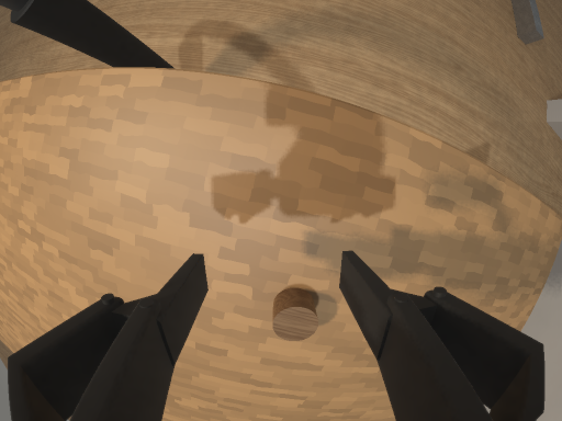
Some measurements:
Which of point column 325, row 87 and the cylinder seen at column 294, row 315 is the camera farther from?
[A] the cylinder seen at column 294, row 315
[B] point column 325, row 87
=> B
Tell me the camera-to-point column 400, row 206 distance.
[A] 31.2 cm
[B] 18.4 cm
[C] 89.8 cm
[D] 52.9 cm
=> B
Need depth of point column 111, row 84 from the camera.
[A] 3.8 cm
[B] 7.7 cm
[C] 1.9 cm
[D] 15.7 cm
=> D
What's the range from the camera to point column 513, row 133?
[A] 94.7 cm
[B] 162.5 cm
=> A
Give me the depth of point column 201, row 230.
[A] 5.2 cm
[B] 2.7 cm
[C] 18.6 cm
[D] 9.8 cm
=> C
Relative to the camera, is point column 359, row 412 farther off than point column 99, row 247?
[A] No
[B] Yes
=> B
